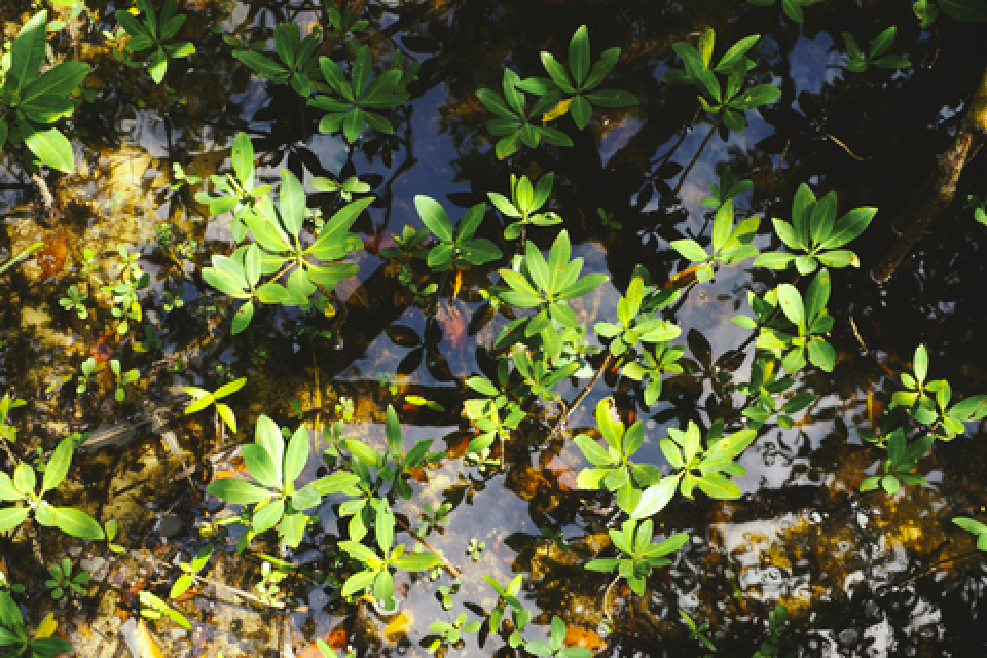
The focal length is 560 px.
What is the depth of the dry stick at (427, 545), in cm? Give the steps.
Edges: (399, 518), (460, 578)
Physical size ≈ 37.1 cm
Apparent size = √((460 - 399)² + (578 - 518)²) = 86 px
Depth = focal length · physical size / apparent size = 560 · 37.1 / 86 = 241.6 cm
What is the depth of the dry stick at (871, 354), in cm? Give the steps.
Edges: (848, 316), (893, 378)
Physical size ≈ 35.8 cm
Apparent size = √((893 - 848)² + (378 - 316)²) = 77 px
Depth = focal length · physical size / apparent size = 560 · 35.8 / 77 = 260.4 cm
